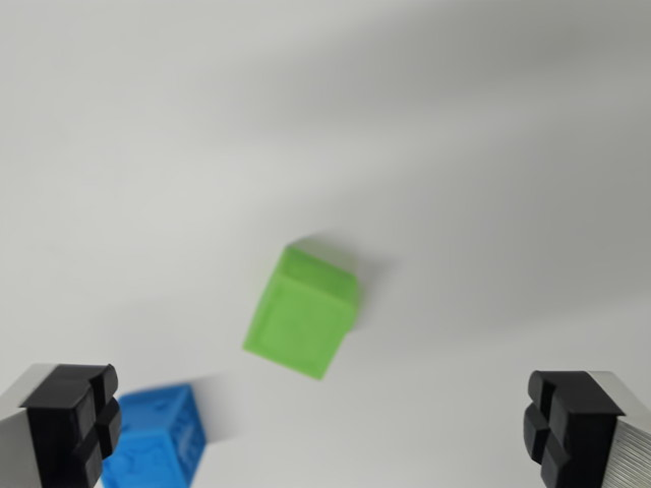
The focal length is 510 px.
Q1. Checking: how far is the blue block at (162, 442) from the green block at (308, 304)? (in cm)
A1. Around 13.7 cm, point to point.

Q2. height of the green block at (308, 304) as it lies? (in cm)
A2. I'd say 5.3 cm.

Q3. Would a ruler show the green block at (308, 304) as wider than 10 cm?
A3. No.

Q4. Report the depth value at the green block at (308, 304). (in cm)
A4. The depth is 30.4 cm.

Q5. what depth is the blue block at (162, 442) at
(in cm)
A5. The depth is 33.6 cm.

